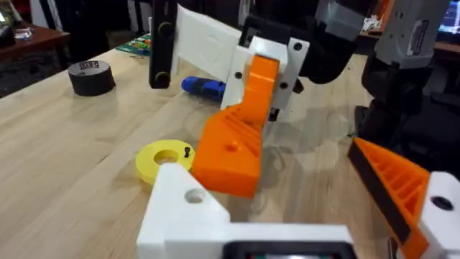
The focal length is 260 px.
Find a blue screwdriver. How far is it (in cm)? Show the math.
Location: (205, 85)
Endpoints: (200, 96), (205, 77)
Size in pixels = √((205 − 200)² + (96 − 77)²) = 20 px
Physical size ≈ 4.3 cm
Distance from the camera = focal length × physical size ÷ size in pixels = 260 × 4.3 ÷ 20 = 55.9 cm
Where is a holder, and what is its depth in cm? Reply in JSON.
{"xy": [188, 208], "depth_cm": 13.5}
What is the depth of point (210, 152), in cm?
15.3
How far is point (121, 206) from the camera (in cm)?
33.7
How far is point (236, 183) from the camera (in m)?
0.146
